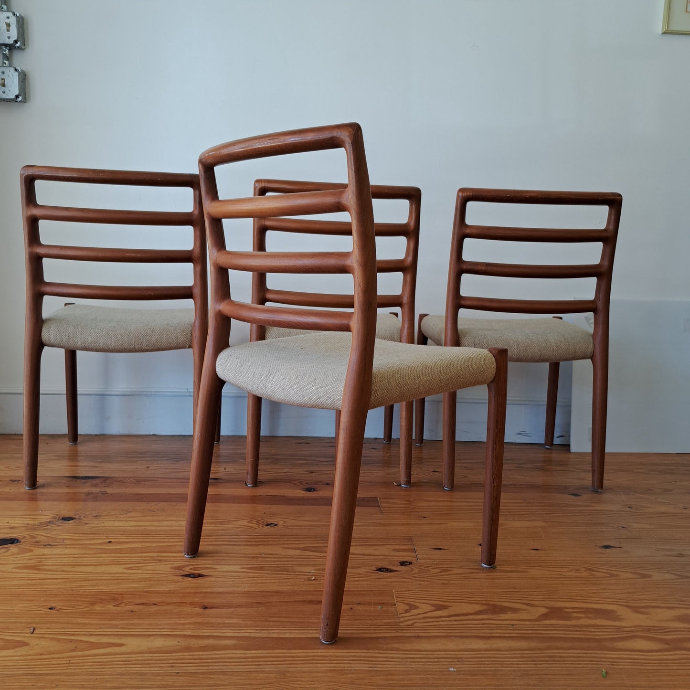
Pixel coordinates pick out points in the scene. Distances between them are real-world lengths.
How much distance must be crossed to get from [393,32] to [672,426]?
1766 mm

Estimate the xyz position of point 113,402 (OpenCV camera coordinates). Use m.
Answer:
(-0.87, 0.22, 2.25)

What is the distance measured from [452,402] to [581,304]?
46 centimetres

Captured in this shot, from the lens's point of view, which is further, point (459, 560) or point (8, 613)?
point (459, 560)

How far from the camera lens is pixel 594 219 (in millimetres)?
2305

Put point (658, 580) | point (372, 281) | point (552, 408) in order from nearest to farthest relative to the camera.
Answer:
point (372, 281), point (658, 580), point (552, 408)

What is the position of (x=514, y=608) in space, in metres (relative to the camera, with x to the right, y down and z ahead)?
(0.31, 0.48, 1.09)

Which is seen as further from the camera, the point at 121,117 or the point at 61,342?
the point at 121,117

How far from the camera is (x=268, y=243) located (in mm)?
2271

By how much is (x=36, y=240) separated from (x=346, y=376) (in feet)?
3.57

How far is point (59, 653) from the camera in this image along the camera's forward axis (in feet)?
3.04

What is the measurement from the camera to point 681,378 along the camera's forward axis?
2203 mm

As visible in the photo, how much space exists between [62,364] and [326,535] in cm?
137

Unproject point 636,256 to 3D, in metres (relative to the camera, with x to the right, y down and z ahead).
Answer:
(1.12, -0.34, 2.30)

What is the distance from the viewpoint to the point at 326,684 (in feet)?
2.86

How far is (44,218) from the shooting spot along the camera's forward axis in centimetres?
156

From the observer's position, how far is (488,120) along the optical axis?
226 cm

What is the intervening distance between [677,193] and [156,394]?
2.12 metres

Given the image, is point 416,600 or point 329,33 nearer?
point 416,600

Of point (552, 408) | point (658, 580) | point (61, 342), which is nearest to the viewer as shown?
point (658, 580)

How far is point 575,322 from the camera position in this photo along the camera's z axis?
2.28 meters

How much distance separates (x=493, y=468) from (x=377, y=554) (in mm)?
319

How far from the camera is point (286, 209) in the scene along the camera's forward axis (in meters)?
1.00
